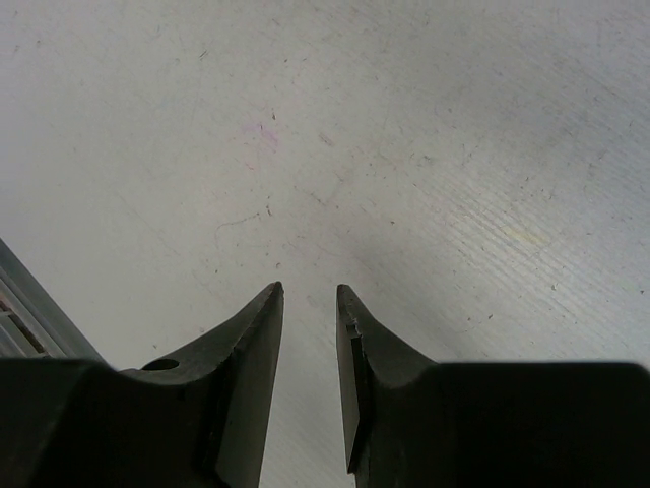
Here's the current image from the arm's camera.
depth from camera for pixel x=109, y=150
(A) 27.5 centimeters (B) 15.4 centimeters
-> A
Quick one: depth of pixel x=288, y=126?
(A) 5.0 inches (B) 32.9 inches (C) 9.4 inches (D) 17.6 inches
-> C
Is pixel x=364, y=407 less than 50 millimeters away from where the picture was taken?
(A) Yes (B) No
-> B
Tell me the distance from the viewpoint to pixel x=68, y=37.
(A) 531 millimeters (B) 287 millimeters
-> B
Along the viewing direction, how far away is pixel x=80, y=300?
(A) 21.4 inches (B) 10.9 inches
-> B
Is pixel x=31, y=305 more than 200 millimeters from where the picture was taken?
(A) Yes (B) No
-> A
